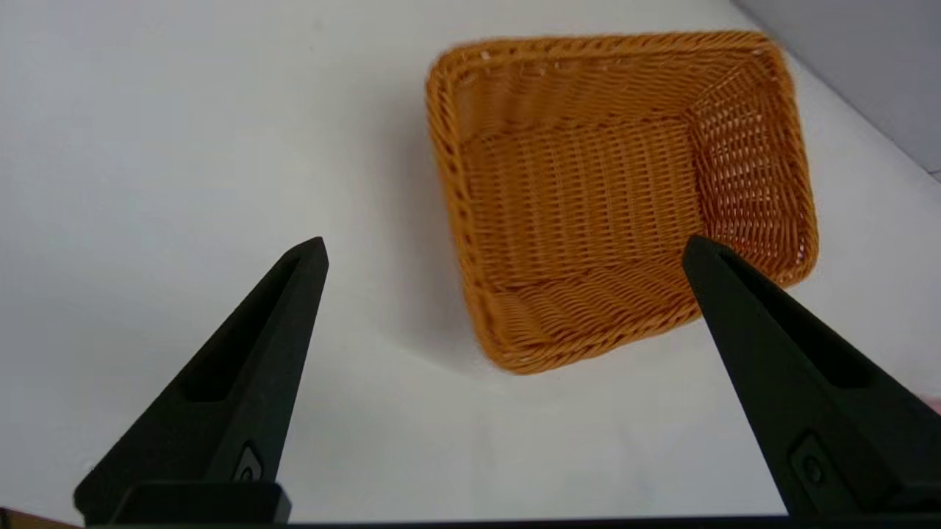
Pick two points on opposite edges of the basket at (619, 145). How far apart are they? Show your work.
Physical size ≈ 19.6 cm
Edge pixels: (596, 37), (658, 333)
Apparent size = √((658 − 596)² + (333 − 37)²) = 302 px
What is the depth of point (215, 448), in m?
0.066
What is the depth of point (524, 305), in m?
0.337
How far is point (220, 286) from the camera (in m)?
0.305
